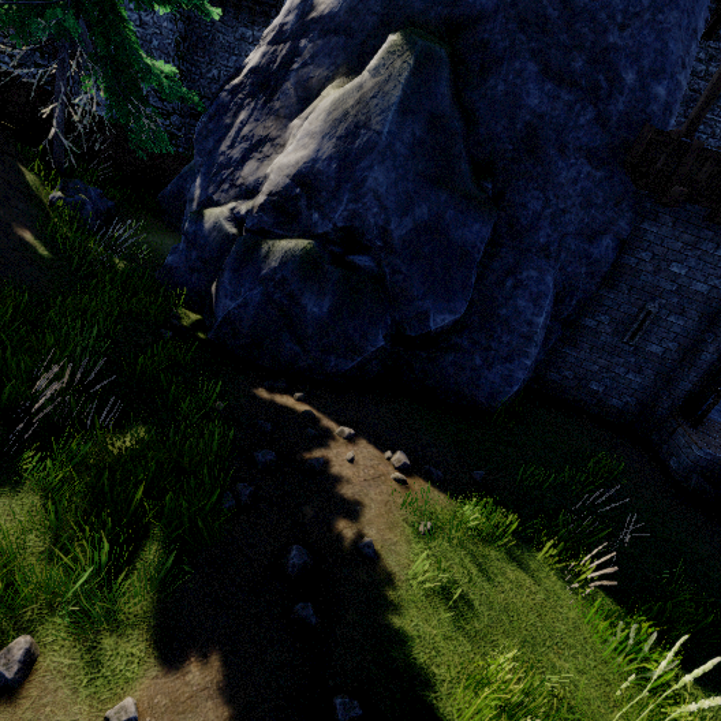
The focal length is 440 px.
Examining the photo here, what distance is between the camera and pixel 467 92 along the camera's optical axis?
844 centimetres

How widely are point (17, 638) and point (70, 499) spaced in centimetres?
132

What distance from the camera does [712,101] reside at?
433 inches

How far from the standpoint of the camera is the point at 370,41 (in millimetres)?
8626

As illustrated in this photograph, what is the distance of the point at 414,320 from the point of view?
7933 millimetres

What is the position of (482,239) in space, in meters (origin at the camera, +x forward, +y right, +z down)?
(8.27, 2.26, -2.27)

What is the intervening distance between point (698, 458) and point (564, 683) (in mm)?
6704

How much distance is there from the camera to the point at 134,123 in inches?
386

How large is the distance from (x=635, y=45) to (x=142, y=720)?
40.1 feet

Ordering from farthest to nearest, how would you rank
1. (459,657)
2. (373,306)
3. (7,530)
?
(373,306) > (459,657) > (7,530)

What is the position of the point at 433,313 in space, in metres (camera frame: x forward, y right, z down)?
(7.91, 1.29, -0.86)

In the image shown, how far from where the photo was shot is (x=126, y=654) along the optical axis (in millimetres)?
3422

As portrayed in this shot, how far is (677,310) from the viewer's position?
9.69 meters

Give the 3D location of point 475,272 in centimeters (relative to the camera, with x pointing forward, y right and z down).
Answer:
(829, 214, -166)

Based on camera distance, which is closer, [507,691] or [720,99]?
[507,691]

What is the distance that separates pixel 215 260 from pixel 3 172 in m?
4.23

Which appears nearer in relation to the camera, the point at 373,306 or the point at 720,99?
the point at 373,306

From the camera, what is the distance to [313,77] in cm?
883

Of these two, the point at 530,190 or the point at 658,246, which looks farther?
the point at 658,246

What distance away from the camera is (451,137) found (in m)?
7.92

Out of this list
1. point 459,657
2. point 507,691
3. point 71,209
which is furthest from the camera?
point 71,209

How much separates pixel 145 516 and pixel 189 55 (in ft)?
88.0

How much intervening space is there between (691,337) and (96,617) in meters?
11.5
